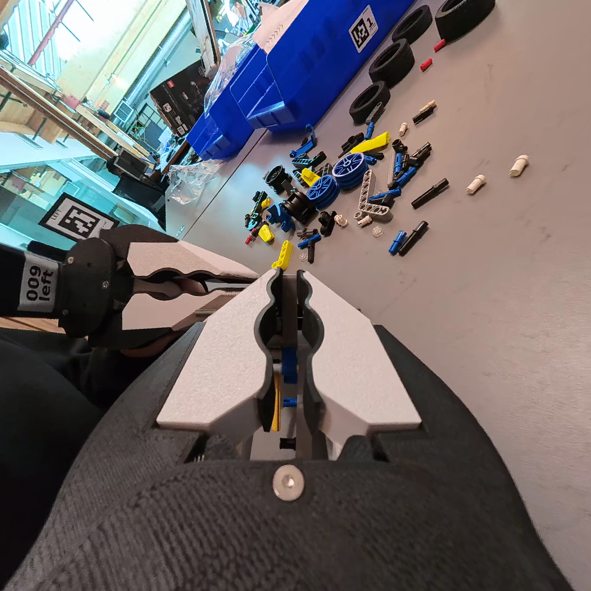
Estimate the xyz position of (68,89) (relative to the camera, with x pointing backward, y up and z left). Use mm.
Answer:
(-4542, 3565, 3931)

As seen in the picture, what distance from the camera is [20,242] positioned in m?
3.771

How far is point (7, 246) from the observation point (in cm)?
16.1

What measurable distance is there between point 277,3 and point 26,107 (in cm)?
517.2

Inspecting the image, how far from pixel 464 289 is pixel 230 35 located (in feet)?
15.775

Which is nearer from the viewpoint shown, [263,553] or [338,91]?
[263,553]

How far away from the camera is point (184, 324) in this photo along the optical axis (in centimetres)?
17.4

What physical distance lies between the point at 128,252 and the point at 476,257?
21.9 centimetres

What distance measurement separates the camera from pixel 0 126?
171.35 inches

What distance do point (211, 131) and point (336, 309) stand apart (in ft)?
2.849

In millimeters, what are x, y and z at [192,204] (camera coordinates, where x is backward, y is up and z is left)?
(-743, 253, 289)

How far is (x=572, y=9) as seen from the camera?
182mm

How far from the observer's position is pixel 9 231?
12.499 feet

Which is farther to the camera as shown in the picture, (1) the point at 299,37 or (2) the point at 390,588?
(1) the point at 299,37

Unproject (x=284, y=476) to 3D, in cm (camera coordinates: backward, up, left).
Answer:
(-5.2, -3.5, 0.2)

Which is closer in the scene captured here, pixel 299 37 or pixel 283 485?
pixel 283 485

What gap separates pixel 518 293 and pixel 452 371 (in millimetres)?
45

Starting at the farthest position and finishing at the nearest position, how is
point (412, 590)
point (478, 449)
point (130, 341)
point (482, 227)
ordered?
1. point (130, 341)
2. point (482, 227)
3. point (478, 449)
4. point (412, 590)

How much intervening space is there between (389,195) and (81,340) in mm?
421

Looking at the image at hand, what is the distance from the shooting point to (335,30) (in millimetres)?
347

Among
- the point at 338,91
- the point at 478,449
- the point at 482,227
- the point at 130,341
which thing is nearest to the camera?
the point at 478,449

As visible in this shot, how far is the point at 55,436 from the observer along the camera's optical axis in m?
0.213

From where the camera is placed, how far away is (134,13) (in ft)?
14.449
